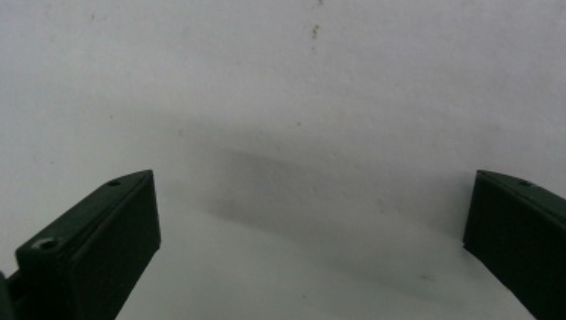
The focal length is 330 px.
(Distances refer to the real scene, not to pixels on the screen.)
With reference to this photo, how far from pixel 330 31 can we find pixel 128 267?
0.089m

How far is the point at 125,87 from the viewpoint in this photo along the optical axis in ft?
0.409

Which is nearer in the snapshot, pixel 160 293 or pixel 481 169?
pixel 481 169

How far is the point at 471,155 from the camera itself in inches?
3.84

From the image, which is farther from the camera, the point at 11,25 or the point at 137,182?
the point at 11,25

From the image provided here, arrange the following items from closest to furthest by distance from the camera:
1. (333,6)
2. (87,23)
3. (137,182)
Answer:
(137,182) → (333,6) → (87,23)

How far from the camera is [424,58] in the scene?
3.93 inches

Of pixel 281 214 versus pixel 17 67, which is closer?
pixel 281 214

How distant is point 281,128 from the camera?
0.364ft

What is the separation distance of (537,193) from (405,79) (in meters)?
0.047

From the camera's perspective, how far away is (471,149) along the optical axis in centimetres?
9.8

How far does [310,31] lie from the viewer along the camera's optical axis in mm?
108

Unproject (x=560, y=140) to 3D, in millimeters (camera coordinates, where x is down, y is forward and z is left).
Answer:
(-6, 92, -78)

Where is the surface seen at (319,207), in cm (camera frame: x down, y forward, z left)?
(1.6, 10.9, -1.2)

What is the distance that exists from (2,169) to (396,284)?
0.165 metres

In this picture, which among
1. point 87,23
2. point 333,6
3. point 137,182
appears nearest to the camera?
point 137,182

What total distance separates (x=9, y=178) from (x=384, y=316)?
0.522 feet

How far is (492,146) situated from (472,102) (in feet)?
0.046

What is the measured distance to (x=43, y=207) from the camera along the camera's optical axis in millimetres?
135

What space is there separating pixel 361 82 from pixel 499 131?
4.2 cm

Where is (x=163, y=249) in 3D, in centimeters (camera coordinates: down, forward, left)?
(3.4, 12.3, 4.5)

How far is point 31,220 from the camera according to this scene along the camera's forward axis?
136mm

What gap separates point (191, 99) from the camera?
118 mm
